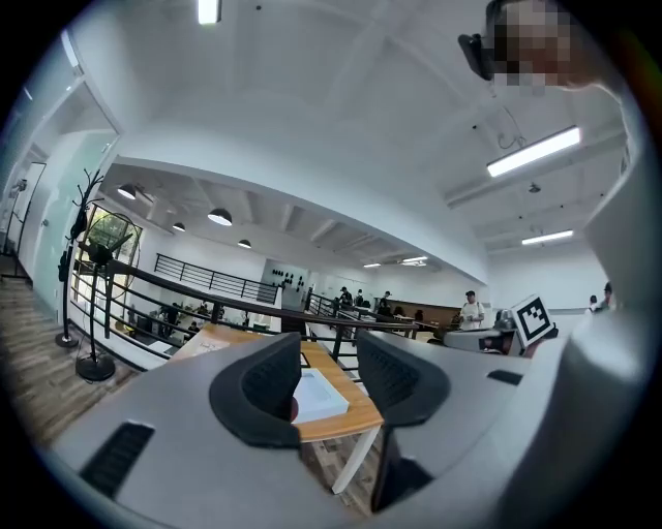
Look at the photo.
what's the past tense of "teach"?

taught

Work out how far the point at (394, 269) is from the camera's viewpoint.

around 6.90 metres

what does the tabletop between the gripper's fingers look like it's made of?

wood, or something wood-look

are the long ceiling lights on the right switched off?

no, they're lit

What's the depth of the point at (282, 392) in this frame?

around 0.07 metres

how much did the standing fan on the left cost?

i can't tell its price from a photo.

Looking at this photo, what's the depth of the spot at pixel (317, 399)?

around 0.54 metres

